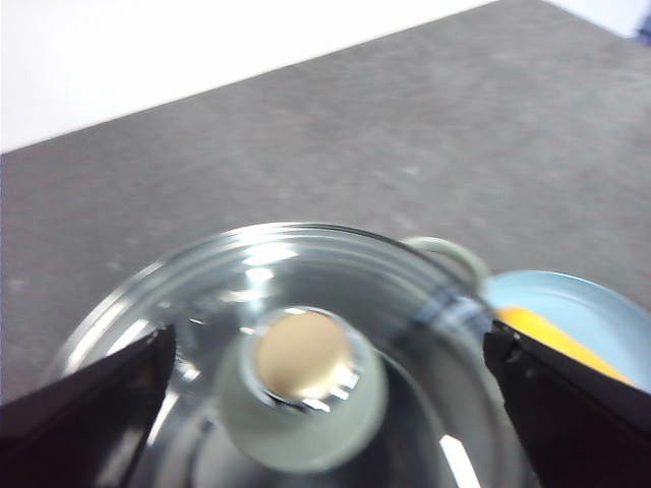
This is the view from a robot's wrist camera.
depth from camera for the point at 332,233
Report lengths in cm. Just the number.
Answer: 29.7
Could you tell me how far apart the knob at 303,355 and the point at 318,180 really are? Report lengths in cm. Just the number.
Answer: 37.3
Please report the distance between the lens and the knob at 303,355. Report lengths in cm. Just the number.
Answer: 17.8
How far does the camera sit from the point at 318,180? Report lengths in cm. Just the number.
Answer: 53.2
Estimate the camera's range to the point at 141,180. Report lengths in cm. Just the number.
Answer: 51.9
